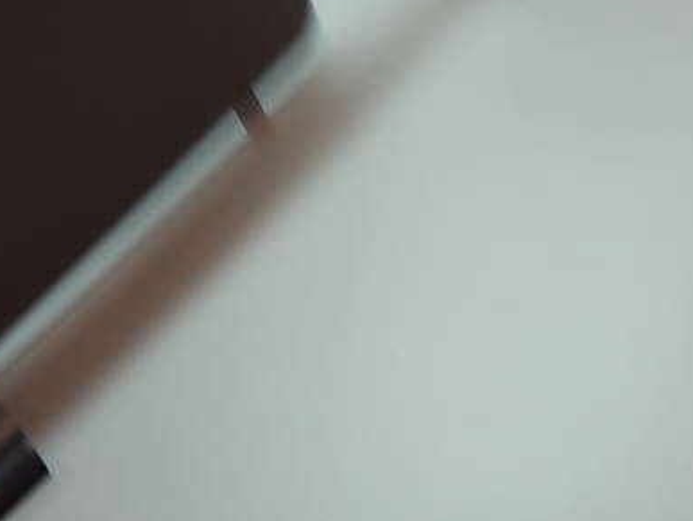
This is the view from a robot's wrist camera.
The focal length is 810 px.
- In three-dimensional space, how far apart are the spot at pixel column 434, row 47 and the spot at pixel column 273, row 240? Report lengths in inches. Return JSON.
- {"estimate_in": 9.0}
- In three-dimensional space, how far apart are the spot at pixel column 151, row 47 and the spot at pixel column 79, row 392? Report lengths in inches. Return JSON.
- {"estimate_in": 10.7}
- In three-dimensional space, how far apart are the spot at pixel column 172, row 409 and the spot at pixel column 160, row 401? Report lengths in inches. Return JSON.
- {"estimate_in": 0.6}
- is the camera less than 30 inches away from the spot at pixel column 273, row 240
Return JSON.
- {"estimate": true}
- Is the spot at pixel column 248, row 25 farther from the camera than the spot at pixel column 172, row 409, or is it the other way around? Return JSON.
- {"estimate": "spot at pixel column 248, row 25"}
